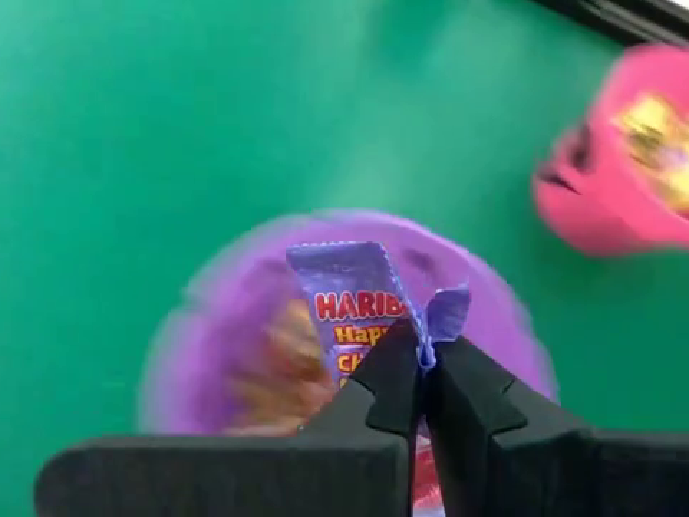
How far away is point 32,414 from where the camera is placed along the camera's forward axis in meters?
0.302

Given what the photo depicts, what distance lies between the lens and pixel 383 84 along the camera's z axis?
41.5cm

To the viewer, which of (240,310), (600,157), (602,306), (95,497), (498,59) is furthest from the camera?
(498,59)

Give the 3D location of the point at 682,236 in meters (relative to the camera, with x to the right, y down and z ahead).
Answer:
(0.231, -0.015, 0.298)

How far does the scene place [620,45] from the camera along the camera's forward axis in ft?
1.582

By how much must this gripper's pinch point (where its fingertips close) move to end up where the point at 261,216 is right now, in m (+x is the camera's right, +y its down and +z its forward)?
(-0.081, -0.052, 0.254)

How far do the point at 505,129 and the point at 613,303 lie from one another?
0.611 ft

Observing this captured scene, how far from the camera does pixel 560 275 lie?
39.4 cm

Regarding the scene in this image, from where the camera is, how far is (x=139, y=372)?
31.9 centimetres

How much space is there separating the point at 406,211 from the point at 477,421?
329mm

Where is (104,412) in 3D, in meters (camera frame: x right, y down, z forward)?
(-0.154, 0.099, 0.309)

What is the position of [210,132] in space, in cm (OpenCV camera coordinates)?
(-10.4, -9.9, 37.4)

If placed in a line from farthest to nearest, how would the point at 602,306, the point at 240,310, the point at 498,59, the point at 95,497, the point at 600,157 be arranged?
the point at 498,59, the point at 602,306, the point at 600,157, the point at 240,310, the point at 95,497

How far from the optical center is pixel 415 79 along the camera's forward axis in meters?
0.422

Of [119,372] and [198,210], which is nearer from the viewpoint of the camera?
[119,372]

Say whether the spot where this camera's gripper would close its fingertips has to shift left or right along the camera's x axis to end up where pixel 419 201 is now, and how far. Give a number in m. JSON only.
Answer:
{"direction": "right", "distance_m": 0.045}

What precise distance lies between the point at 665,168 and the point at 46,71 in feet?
1.507

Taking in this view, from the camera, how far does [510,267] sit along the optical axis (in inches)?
15.24

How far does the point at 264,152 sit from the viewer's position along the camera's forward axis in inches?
14.85

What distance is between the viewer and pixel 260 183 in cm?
37.0

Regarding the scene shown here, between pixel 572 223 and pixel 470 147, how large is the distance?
0.365 feet

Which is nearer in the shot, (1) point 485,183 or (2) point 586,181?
(2) point 586,181

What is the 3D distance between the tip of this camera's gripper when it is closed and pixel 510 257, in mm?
308

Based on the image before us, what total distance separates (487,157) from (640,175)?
0.135 meters

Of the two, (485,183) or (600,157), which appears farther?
(485,183)

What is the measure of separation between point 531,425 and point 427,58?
1.412 feet

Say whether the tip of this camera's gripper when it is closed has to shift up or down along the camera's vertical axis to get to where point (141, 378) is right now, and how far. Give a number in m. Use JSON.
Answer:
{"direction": "down", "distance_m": 0.060}
